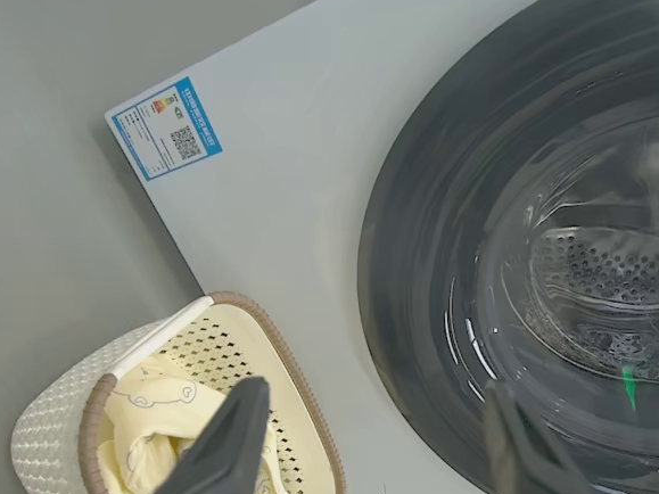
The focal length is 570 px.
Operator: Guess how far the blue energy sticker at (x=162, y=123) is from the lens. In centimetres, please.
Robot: 49.1
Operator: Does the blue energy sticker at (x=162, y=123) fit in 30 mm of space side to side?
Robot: Nope.
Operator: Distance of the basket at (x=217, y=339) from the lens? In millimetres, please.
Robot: 519
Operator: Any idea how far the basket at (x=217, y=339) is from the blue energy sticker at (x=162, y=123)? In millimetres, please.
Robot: 197
